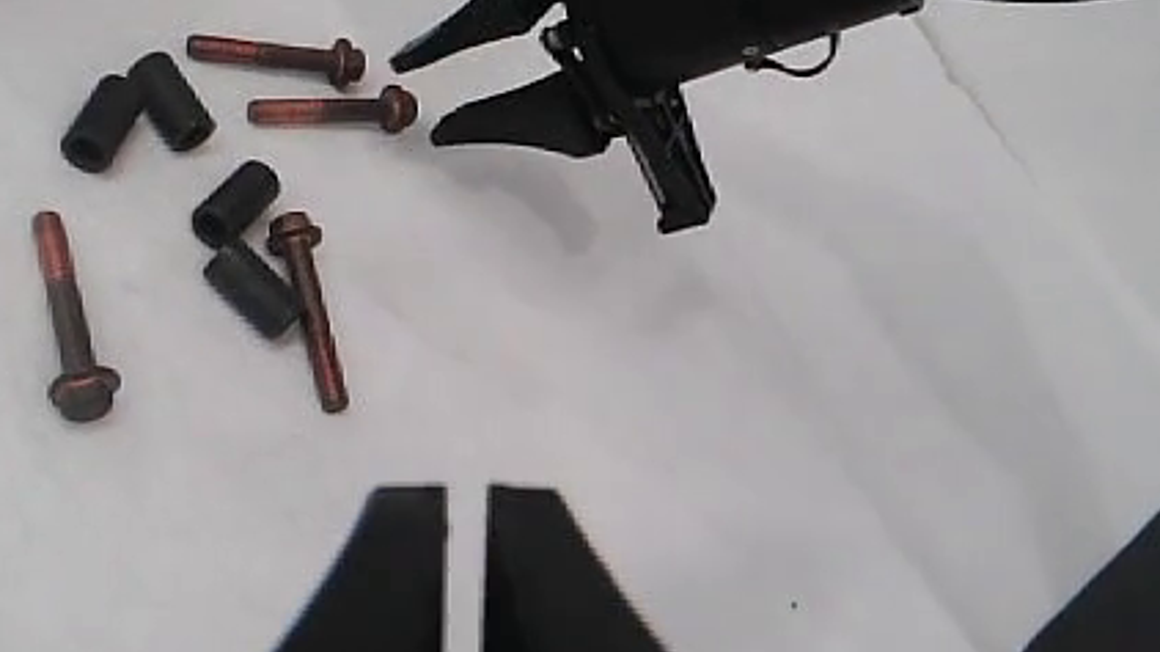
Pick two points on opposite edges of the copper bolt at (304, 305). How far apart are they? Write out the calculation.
Actual span ≈ 7.1 cm
Endpoints: (289, 212), (322, 408)
Span in the image = sqrt((322 - 289)^2 + (408 - 212)^2) = 199 px
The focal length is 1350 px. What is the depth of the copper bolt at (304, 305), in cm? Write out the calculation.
Depth = focal length * actual span / span in the image = 1350 * 7.1 / 199 = 48.2 cm
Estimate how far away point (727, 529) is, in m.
0.52
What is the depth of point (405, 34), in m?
0.60
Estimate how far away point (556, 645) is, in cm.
8.8
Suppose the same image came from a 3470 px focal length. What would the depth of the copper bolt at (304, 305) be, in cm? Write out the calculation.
Depth = focal length * actual span / span in the image = 3470 * 7.1 / 199 = 123.8 cm
